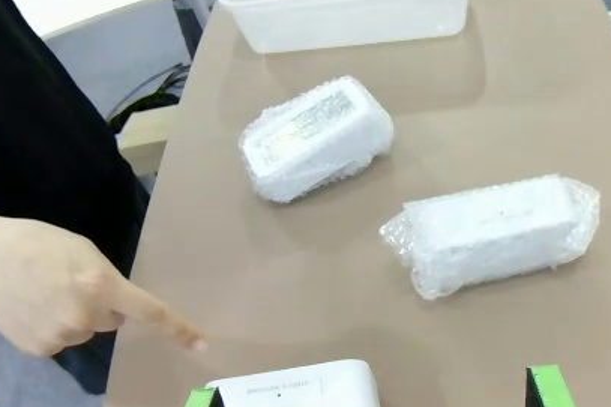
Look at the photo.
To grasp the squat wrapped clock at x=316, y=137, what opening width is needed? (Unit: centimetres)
10.0 cm, roughly.
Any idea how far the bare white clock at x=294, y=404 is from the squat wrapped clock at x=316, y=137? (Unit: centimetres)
Around 26.7 cm.
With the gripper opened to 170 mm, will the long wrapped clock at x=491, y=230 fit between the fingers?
Yes
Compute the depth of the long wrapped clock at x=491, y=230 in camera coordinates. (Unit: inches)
The camera is 17.0 in from the long wrapped clock at x=491, y=230.
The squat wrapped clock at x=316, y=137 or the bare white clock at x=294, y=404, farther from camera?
The squat wrapped clock, I'd say.
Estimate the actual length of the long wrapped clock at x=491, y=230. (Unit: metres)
Roughly 0.171 m at its longest.
